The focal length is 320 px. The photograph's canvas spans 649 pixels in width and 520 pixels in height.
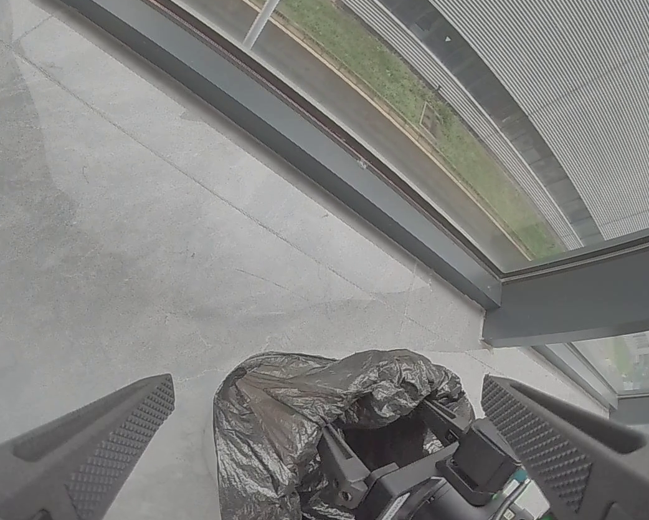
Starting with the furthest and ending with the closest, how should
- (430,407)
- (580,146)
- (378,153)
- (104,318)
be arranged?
(378,153) → (580,146) → (104,318) → (430,407)

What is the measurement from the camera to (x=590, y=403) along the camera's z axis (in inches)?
45.71

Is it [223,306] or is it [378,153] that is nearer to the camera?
[223,306]

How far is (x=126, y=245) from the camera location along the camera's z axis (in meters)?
0.363

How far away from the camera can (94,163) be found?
0.353m

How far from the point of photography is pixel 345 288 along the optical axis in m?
0.536

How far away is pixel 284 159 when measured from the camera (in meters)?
0.517

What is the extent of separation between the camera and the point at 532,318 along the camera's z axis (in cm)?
63.5

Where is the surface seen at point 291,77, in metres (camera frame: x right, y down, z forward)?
(-0.055, -0.295, 0.472)

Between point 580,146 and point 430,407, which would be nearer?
point 430,407

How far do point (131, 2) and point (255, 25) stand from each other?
0.208 m

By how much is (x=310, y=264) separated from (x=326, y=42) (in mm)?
337

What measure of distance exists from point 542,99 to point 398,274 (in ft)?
1.270

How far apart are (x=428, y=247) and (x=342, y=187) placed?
21.1 centimetres

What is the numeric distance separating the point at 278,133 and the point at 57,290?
1.220 ft

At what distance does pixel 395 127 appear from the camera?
50.0 centimetres

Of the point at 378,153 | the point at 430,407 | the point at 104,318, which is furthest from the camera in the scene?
the point at 378,153

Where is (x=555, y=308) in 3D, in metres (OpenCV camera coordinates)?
(0.488, 0.114, 0.601)

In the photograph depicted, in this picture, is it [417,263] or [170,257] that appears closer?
[170,257]

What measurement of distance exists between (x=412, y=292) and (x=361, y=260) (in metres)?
0.137

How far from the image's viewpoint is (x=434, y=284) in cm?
66.7

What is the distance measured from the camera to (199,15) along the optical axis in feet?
1.334

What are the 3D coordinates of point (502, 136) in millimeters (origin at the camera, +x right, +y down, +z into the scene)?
(280, -188, 442)
